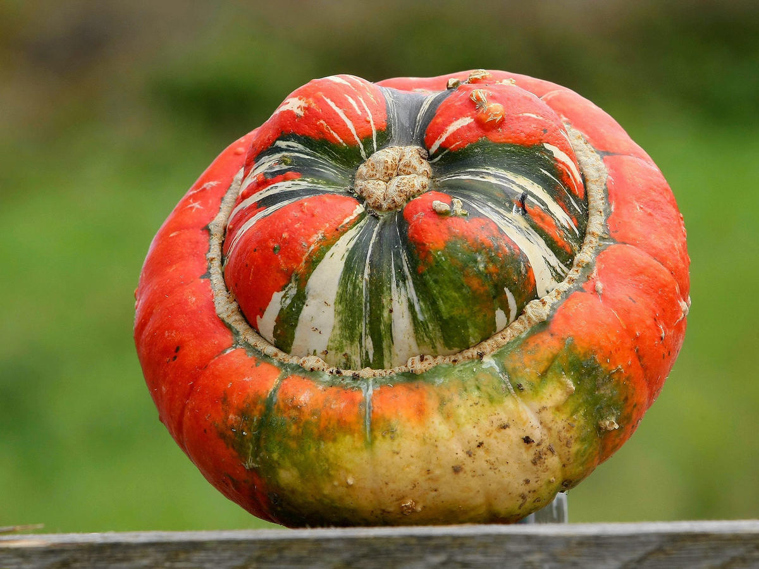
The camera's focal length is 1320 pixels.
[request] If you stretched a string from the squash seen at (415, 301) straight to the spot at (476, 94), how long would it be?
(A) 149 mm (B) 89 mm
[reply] B
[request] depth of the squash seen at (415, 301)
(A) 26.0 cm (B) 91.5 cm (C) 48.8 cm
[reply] C
